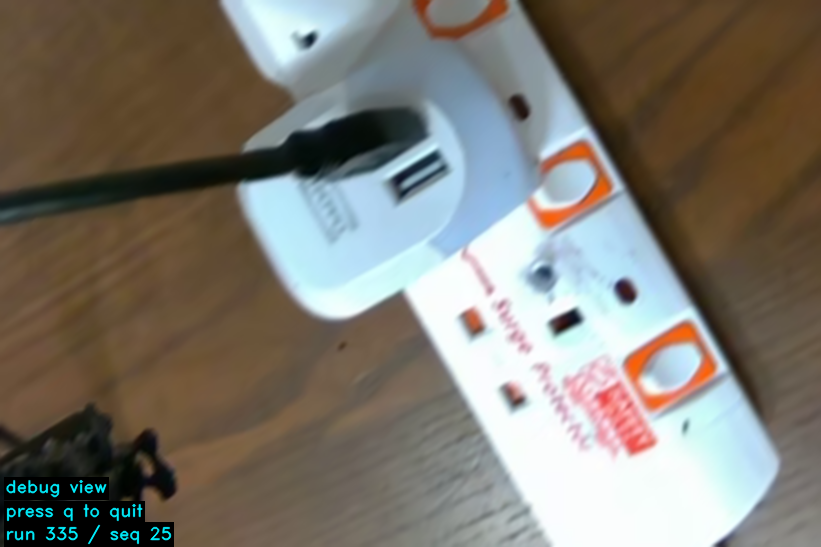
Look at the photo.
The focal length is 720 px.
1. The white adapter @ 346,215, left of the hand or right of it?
left
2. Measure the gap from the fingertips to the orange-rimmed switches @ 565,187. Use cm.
10.6
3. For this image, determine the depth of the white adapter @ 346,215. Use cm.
16.5
